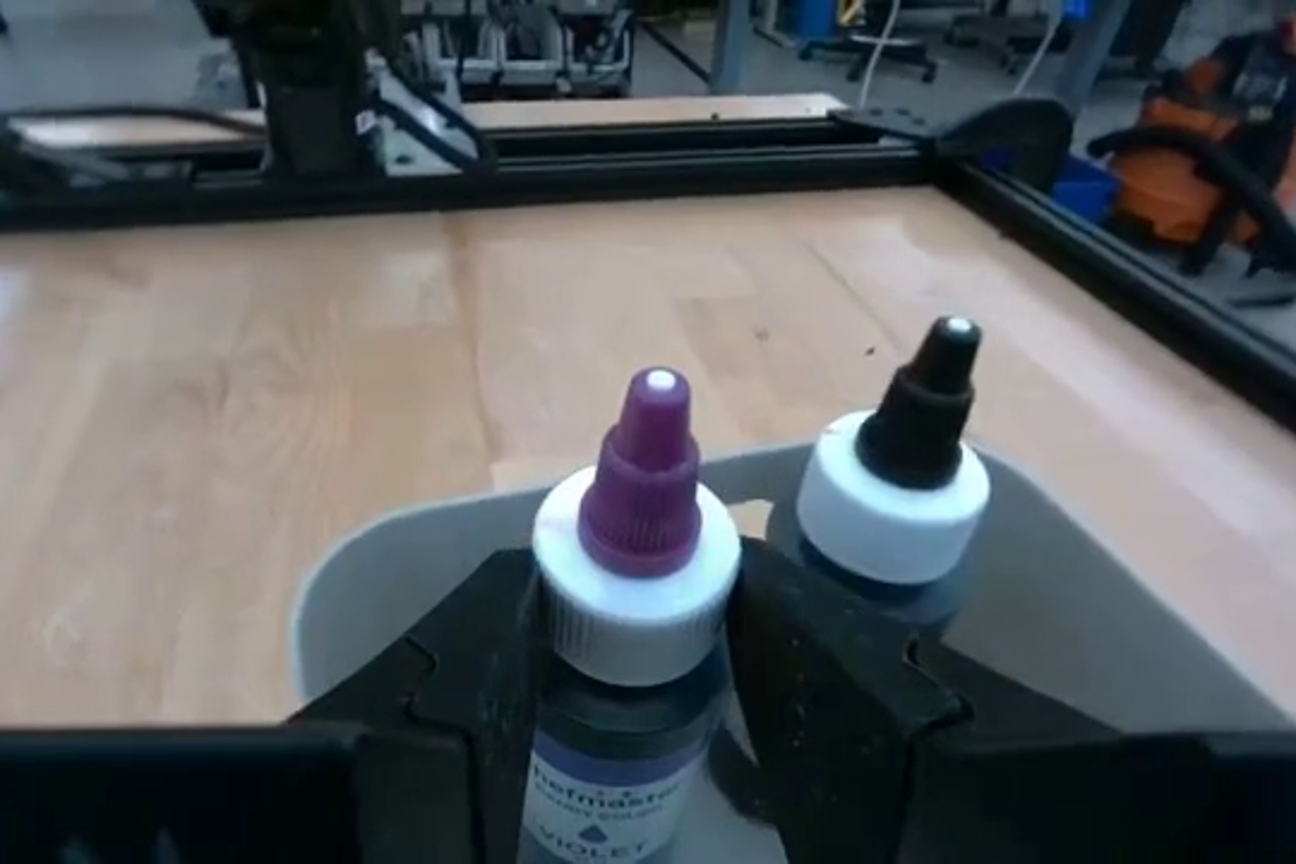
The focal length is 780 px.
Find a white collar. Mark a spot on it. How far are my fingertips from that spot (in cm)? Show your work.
Where the fingertips would meet: at (633, 570), depth ≈ 10.9 cm
White collar: at (632, 620), depth ≈ 8.9 cm
Ahead = object depth - fingertip depth = 8.9 - 10.9 = -2.0 cm
Right of the fingertips ≈ -0.2 cm
Down from the fingertips ≈ 0.2 cm
Total distance = sqrt(ahead^2 + right^2 + down^2) = sqrt((-2.0)^2 + (-0.2)^2 + 0.2^2) = 2.0 cm
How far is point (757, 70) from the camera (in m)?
3.244
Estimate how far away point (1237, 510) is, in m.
0.259
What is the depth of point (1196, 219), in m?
2.147
